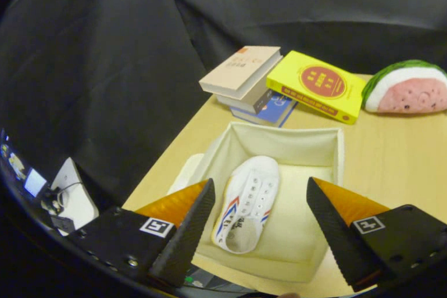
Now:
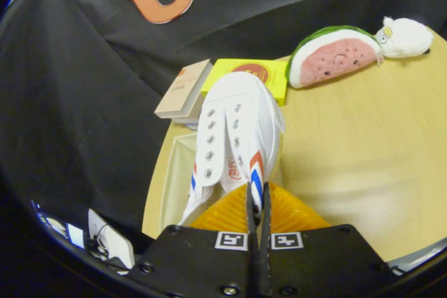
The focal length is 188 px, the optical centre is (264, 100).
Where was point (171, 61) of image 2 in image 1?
[232, 35]
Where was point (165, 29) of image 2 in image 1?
[241, 2]
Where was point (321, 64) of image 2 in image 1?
[406, 95]
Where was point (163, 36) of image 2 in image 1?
[235, 8]
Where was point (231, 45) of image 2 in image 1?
[306, 41]
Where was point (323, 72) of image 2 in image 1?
[404, 104]
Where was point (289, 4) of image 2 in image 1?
[382, 22]
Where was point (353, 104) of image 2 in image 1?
[417, 146]
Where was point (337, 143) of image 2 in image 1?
[394, 182]
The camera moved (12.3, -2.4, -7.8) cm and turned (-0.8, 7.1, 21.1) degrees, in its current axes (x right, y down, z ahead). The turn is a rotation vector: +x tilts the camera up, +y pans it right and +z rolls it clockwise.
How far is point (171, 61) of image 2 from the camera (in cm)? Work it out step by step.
Same point in image 1: (232, 35)
Lens distortion: too large to triangulate
Estimated depth: about 85.6 cm
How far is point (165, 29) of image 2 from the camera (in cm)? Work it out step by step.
Same point in image 1: (241, 2)
Lens distortion: too large to triangulate
Estimated depth: about 73.3 cm
